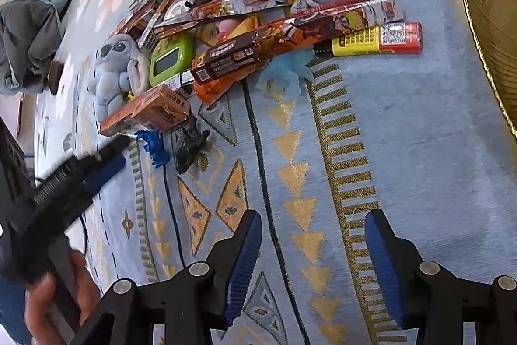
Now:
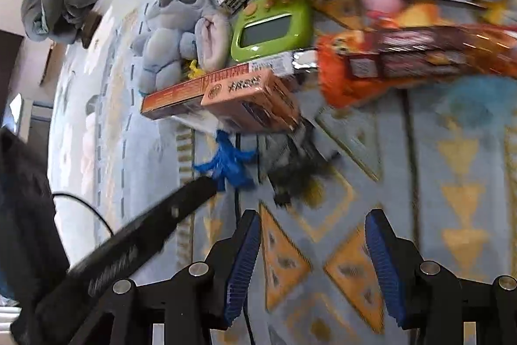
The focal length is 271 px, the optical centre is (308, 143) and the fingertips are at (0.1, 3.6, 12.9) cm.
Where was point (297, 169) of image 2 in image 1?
[190, 148]
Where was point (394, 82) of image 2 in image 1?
[230, 77]
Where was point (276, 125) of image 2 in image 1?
[175, 119]
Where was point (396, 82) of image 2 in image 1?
[232, 76]
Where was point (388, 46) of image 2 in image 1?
[212, 57]
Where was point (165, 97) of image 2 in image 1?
[113, 119]
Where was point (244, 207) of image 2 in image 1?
[169, 184]
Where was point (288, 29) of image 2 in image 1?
[177, 58]
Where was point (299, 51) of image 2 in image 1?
[184, 71]
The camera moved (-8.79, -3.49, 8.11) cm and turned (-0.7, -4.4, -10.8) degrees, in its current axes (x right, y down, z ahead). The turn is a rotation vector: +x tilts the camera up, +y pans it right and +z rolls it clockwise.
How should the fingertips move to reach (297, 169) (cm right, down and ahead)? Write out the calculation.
Same point in image 1: (190, 148)
Lens distortion: too large to triangulate
Depth by eye ≈ 18.3 cm
Right of the camera = (x - centre x) × depth / focal length = (297 - 308) × 18.3 / 271 = -0.7 cm
Down from the camera = (y - centre y) × depth / focal length = (169 - 143) × 18.3 / 271 = 1.8 cm
From the fingertips = (right, down, depth) - fingertips = (-0.7, 1.8, 18.3) - (0.1, 3.6, 12.9) = (-0.8, -1.8, 5.4) cm
Between the fingers? no
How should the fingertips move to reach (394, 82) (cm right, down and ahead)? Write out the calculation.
Same point in image 1: (230, 77)
Lens distortion: too large to triangulate
Depth by eye ≈ 13.7 cm
Right of the camera ≈ 4.6 cm
Down from the camera ≈ -3.3 cm
From the fingertips = (right, down, depth) - fingertips = (4.6, -3.3, 13.7) - (0.1, 3.6, 12.9) = (4.5, -6.9, 0.8) cm
Between the fingers? no
